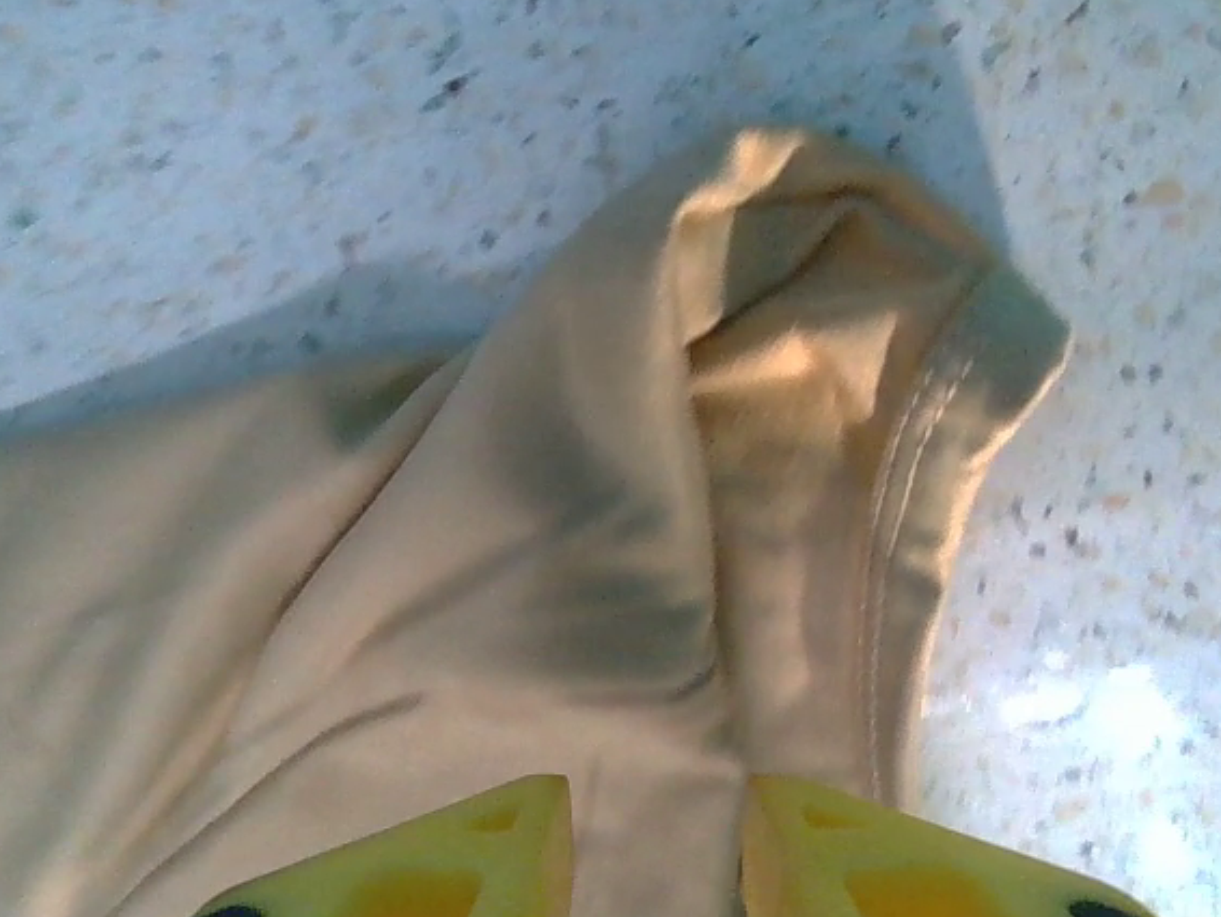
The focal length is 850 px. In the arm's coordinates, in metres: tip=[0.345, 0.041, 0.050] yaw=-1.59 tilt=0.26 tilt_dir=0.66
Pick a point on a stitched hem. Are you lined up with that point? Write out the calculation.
Stitched hem: pixel (922, 477)
Where the gripper would land: (696, 665)
Error right in the picture ≈ 0.031 m
Error up in the picture ≈ 0.031 m
Picture right, in the arm's axes = (cos(yaw), sin(yaw)) = (cos(-1.59), sin(-1.59)) = (-0.019, -1.000)
Picture up, in the arm's axes = (-sin(yaw), cos(yaw)) = (1.000, -0.019)
Move = error right · picture right + error up · picture up = 0.031 · (-0.019, -1.000) + 0.031 · (1.000, -0.019) = (0.030, -0.032) m
Target = tip + move = (0.345, 0.041) + (0.030, -0.032) = (0.375, 0.009) m
Distance to move = √(0.030² + (-0.032)²) = 0.044 m
Lined up (within 0.02 m)? 0.044 ≥ 0.02, so no
